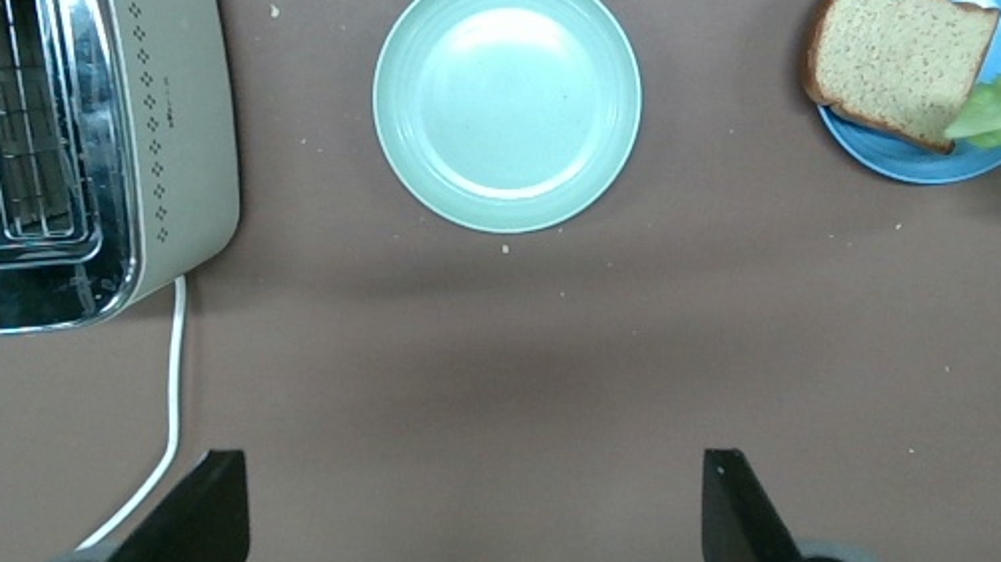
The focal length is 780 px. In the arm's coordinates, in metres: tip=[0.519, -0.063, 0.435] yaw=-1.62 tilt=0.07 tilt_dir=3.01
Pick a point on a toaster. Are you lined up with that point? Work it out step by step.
Toaster: at (78, 10)
Going straight down, the gripper lands at: (516, 166)
Offset right in the image ≈ -0.226 m
Offset up in the image ≈ 0.113 m
Image right, in the arm's axes = (cos(yaw), sin(yaw)) = (cos(-1.62), sin(-1.62)) = (-0.049, -0.999)
Image up, in the arm's axes = (-sin(yaw), cos(yaw)) = (0.999, -0.049)
Move = offset right × image right + offset up × image up = -0.226 × (-0.049, -0.999) + 0.113 × (0.999, -0.049) = (0.124, 0.220) m
Target = tip + move = (0.519, -0.063) + (0.124, 0.220) = (0.643, 0.157) m
Distance to move = √(0.124² + 0.220²) = 0.253 m
Lined up (within 0.02 m)? 0.253 ≥ 0.02, so no
